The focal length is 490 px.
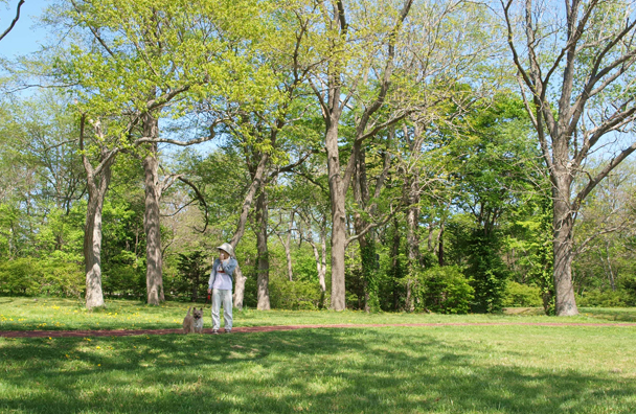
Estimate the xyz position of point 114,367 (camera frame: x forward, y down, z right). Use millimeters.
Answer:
(6195, 2039, -2584)

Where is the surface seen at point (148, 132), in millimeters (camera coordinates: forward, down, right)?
(22662, -3487, -7925)

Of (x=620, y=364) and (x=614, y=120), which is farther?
(x=614, y=120)

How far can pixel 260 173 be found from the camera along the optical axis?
21.6 meters

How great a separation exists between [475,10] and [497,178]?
30.6 ft

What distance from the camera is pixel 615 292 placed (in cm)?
4134

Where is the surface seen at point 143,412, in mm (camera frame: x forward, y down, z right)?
(4068, 1712, -1451)

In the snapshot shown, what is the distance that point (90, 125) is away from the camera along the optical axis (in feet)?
59.7

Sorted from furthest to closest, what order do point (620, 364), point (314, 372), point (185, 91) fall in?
1. point (185, 91)
2. point (620, 364)
3. point (314, 372)

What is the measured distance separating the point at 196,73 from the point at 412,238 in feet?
51.3

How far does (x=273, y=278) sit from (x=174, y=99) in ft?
62.1

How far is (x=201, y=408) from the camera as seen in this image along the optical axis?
170 inches

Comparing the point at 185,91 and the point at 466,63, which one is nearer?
the point at 185,91

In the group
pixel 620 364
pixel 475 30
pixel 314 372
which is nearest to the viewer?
pixel 314 372

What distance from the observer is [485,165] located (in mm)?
28514

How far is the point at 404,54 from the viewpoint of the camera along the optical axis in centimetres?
2118

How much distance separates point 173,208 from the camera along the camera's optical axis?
42.3 metres

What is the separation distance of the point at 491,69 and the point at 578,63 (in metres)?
4.15

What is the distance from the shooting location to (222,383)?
538 cm

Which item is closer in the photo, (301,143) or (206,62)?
(206,62)

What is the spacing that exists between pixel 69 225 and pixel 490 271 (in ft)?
91.5

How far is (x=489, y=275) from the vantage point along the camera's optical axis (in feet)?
102

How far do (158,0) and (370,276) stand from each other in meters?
16.3
